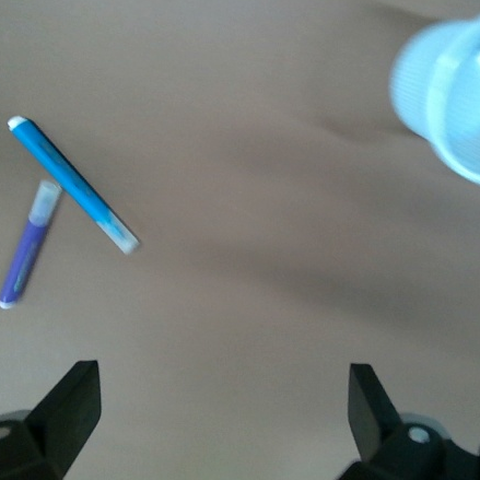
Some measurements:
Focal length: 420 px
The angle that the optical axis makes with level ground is 64 degrees.
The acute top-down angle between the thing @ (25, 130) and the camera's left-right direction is 53 degrees.
